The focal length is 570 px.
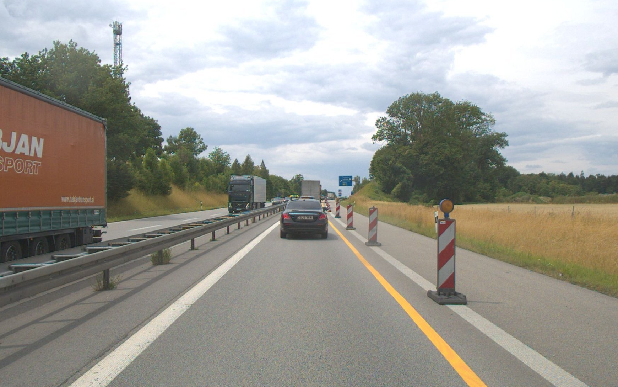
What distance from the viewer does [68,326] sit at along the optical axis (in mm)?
7223

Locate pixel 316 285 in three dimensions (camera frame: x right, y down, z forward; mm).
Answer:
(131, 1545, 10174)

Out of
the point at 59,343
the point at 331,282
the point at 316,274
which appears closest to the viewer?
the point at 59,343

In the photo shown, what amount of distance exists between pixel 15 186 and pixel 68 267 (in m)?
5.62

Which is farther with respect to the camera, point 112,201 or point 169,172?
point 169,172

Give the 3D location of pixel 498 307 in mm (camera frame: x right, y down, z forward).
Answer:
(2698, 1546, 8126)

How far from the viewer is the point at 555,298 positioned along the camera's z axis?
8906mm

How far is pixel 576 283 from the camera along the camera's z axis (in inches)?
410

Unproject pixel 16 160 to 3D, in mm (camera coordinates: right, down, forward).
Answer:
(-6278, -668, 12344)

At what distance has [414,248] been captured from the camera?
1783cm

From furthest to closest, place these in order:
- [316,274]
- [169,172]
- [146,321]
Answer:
[169,172]
[316,274]
[146,321]

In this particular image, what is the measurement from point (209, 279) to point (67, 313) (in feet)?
9.91

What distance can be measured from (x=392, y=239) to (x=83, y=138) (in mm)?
11072

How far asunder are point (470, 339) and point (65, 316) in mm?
5536

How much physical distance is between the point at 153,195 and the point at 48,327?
6393 cm

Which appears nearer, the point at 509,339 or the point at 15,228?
the point at 509,339

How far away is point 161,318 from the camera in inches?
288

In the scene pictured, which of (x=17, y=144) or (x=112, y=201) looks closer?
(x=17, y=144)

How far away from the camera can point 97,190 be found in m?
17.2

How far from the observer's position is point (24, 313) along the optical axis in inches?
339

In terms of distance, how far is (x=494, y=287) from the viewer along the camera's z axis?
9.96 meters

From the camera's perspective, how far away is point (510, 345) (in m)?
6.08

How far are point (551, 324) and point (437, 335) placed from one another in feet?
5.41
